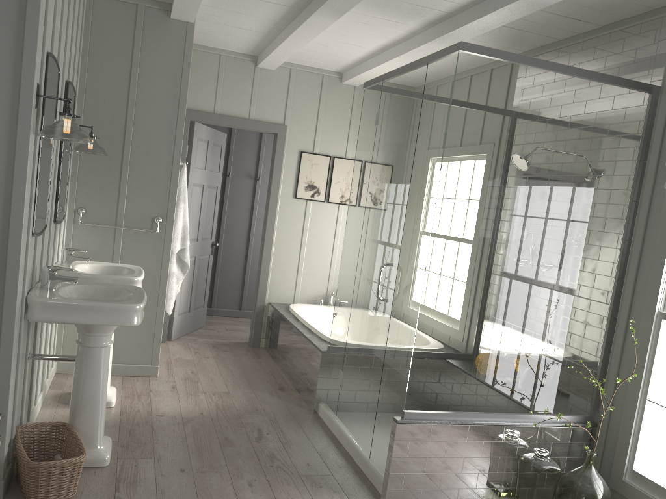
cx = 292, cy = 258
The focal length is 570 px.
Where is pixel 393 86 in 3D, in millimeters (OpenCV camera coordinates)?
(610, -1047, 3486)

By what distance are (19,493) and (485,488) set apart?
7.73ft

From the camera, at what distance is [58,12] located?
2.89 meters

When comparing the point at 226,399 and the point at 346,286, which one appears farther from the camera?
the point at 226,399

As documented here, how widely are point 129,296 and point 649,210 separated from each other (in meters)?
2.83

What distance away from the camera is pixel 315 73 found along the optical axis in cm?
553

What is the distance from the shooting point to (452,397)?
9.96ft

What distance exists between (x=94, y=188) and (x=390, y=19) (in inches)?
94.1

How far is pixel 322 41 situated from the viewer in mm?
4598

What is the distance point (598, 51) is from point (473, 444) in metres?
2.48

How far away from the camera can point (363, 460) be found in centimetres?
334

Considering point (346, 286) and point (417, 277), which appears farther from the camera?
point (346, 286)

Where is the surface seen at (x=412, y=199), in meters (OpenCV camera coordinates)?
(0.65, -0.32, 3.11)

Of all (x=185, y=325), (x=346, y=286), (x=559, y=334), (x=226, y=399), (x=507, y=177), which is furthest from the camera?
(x=185, y=325)

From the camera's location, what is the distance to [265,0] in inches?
150

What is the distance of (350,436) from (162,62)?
2919 millimetres

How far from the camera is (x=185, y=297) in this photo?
5704mm

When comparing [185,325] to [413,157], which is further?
[185,325]

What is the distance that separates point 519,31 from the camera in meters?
3.77

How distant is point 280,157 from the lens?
18.1ft

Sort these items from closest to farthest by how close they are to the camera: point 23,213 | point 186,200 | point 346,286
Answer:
1. point 23,213
2. point 346,286
3. point 186,200

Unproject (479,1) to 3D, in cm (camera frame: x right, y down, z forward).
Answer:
(109, -150, 335)

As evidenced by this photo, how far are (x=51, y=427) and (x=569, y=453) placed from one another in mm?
2819
